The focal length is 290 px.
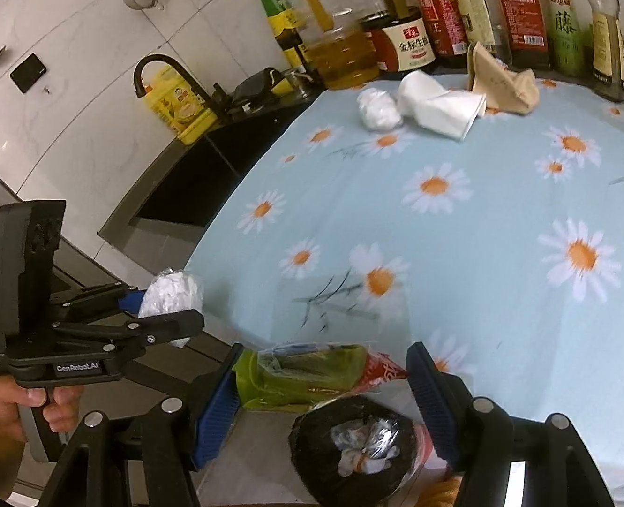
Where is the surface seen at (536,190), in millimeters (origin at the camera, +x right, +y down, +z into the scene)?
(173, -54, 171)

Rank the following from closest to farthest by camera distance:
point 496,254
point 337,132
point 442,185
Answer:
point 496,254 → point 442,185 → point 337,132

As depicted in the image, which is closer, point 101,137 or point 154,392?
point 101,137

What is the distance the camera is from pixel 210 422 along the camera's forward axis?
0.07 metres

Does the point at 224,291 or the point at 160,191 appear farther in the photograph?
the point at 160,191

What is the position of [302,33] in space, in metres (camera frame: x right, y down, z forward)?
(-0.022, -0.376, 0.385)

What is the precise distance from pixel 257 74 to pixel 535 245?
0.68m

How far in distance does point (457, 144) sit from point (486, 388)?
21.9 cm

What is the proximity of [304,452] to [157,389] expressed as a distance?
616 mm

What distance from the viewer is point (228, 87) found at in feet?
2.33

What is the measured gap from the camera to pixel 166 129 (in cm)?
69.8

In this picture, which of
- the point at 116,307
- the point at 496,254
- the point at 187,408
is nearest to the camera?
the point at 187,408

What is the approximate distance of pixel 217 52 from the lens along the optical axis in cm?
60.2

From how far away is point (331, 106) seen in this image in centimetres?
41.4

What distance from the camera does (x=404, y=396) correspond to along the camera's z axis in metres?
0.14

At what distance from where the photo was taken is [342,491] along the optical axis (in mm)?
409

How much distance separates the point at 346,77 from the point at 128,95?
0.60 metres

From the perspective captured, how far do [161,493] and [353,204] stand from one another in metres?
0.24

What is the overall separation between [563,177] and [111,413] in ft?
3.81

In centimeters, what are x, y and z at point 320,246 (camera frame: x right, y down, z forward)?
(0.7, -0.6, 24.1)

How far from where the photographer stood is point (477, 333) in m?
0.14

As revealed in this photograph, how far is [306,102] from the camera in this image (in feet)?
1.59

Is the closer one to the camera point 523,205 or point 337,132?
point 523,205
